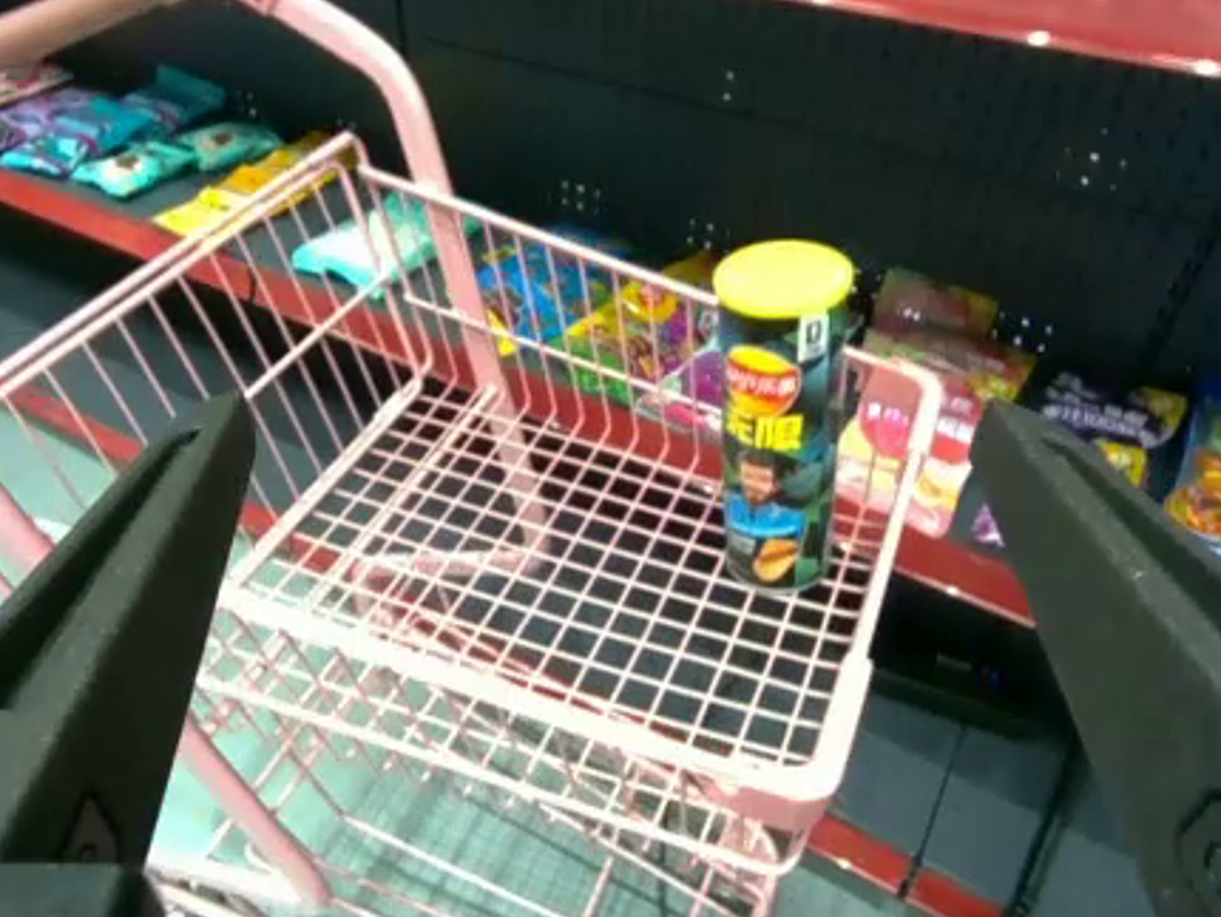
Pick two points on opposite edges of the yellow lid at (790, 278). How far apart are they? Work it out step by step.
Real size ≈ 6.8 cm
Opposite edges: (717, 287), (852, 271)
Size in the image = √((852 − 717)² + (287 − 271)²) = 136 px
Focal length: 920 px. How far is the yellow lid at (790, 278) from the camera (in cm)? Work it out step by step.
Distance = focal length × real size ÷ size in the image = 920 × 6.8 ÷ 136 = 46.0 cm
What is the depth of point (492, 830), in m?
1.053
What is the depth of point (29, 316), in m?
1.756
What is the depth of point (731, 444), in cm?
51.8
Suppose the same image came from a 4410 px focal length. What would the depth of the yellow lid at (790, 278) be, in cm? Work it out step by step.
Distance = focal length × real size ÷ size in the image = 4410 × 6.8 ÷ 136 = 220.5 cm
